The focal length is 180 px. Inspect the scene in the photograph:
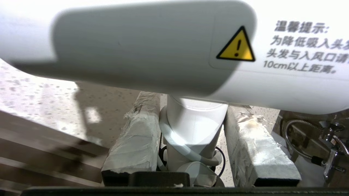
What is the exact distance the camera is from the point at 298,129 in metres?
0.67

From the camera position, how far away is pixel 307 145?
26.63 inches

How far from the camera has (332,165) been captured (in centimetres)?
48.1

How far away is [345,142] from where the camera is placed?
46.4cm
